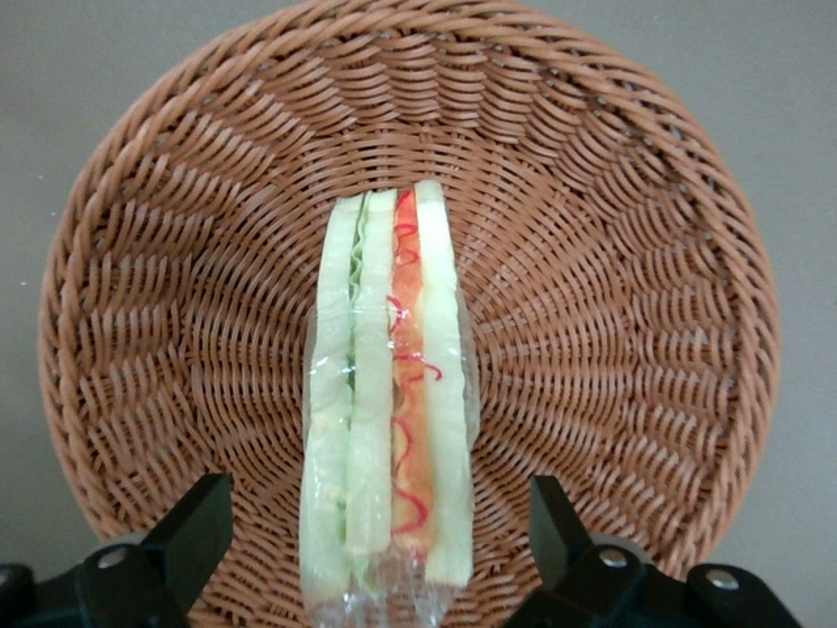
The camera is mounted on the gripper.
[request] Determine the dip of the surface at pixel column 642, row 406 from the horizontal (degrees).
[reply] 60
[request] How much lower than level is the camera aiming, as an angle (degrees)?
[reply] 80
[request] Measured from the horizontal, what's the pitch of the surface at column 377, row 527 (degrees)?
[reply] 37
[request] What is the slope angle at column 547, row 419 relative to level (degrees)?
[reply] 4
